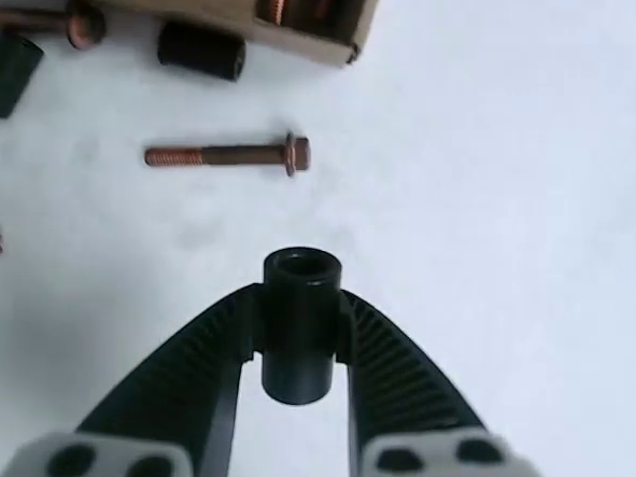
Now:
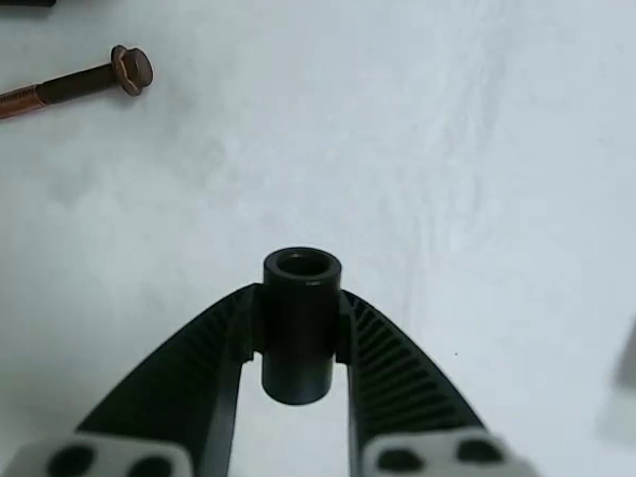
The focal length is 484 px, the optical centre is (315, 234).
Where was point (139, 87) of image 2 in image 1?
[297, 170]
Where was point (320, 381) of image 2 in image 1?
on the gripper
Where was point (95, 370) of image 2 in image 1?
hidden
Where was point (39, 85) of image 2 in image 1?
[204, 148]
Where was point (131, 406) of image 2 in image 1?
on the gripper
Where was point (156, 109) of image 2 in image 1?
[300, 189]
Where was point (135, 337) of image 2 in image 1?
hidden
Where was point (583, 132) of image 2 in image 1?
out of view
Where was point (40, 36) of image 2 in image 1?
[213, 103]
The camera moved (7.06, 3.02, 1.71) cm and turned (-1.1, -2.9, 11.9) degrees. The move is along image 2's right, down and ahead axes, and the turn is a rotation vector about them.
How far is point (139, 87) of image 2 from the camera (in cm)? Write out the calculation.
Same point in image 1: (297, 170)
Lens distortion: small
Without the rotation = (297, 170) rotated by (1.1, 2.9, -11.9) degrees = (308, 163)
Parallax in x = 308 - 139 = 169 px
Pixels from centre = 308 - 315 = -7 px
Depth = (focal length * move right - pixels from centre * move ahead) / parallax = (484 * 7.06 - (-7) * 1.71) / 169 = (3417.04 - (-11.97)) / 169 = 3429.01 / 169 = 20.3 cm
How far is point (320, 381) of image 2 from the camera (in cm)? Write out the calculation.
Same point in image 1: it moves with the camera, so can't triangulate
Depth ~ 13.5 cm
